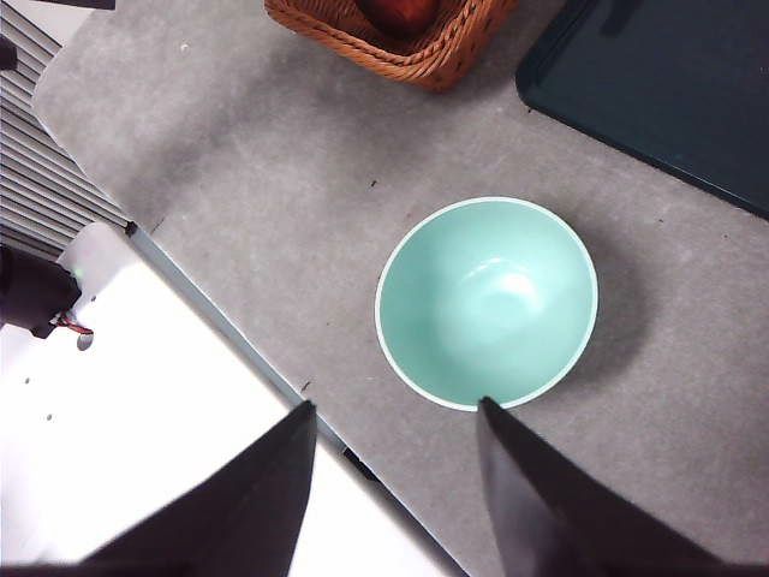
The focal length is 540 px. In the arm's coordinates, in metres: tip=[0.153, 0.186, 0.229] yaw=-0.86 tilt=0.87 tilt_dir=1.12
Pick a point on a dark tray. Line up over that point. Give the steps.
Dark tray: at (663, 78)
Spot straight below the gripper: (555, 481)
Offset right in the image ≈ 0.093 m
Offset up in the image ≈ 0.237 m
Image right, in the arm's axes = (cos(yaw), sin(yaw)) = (cos(-0.86), sin(-0.86)) = (0.652, -0.758)
Image up, in the arm's axes = (-sin(yaw), cos(yaw)) = (0.758, 0.652)
Move = offset right · image right + offset up · image up = 0.093 · (0.652, -0.758) + 0.237 · (0.758, 0.652) = (0.240, 0.084) m
Goal = tip + move = (0.153, 0.186) + (0.240, 0.084) = (0.393, 0.270) m
Distance to move = √(0.240² + 0.084²) = 0.254 m
Already lined up (within 0.02 m)? 0.254 ≥ 0.02, so no
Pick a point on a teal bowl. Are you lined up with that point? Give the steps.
Teal bowl: at (487, 291)
Spot straight below the gripper: (555, 481)
Offset right in the image ≈ -0.028 m
Offset up in the image ≈ 0.114 m
Image right, in the arm's axes = (cos(yaw), sin(yaw)) = (cos(-0.86), sin(-0.86)) = (0.652, -0.758)
Image up, in the arm's axes = (-sin(yaw), cos(yaw)) = (0.758, 0.652)
Move = offset right · image right + offset up · image up = -0.028 · (0.652, -0.758) + 0.114 · (0.758, 0.652) = (0.068, 0.096) m
Goal = tip + move = (0.153, 0.186) + (0.068, 0.096) = (0.221, 0.282) m
Distance to move = √(0.068² + 0.096²) = 0.118 m
Lined up (within 0.02 m)? 0.118 ≥ 0.02, so no
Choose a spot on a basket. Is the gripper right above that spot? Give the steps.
Basket: at (430, 60)
Spot straight below the gripper: (555, 481)
Offset right in the image ≈ -0.038 m
Offset up in the image ≈ 0.247 m
Image right, in the arm's axes = (cos(yaw), sin(yaw)) = (cos(-0.86), sin(-0.86)) = (0.652, -0.758)
Image up, in the arm's axes = (-sin(yaw), cos(yaw)) = (0.758, 0.652)
Move = offset right · image right + offset up · image up = -0.038 · (0.652, -0.758) + 0.247 · (0.758, 0.652) = (0.162, 0.190) m
Goal = tip + move = (0.153, 0.186) + (0.162, 0.190) = (0.315, 0.376) m
Distance to move = √(0.162² + 0.190²) = 0.250 m
Lined up (within 0.02 m)? 0.250 ≥ 0.02, so no
